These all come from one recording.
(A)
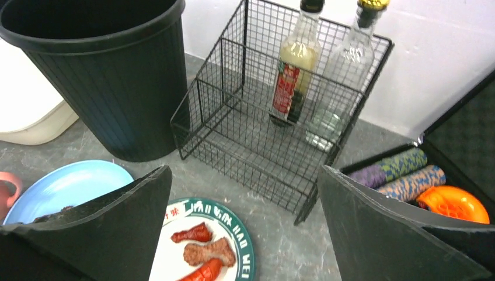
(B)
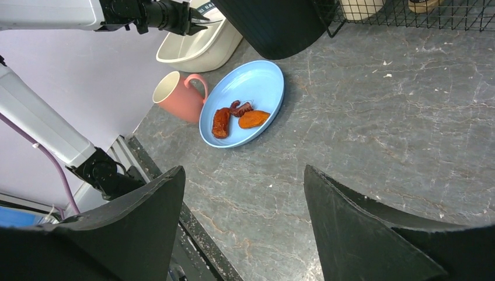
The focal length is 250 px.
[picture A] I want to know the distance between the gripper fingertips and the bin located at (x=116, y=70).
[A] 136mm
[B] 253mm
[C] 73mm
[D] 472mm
B

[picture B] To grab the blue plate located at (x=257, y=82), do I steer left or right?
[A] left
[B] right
B

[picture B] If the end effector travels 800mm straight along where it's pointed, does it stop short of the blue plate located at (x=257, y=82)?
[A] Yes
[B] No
B

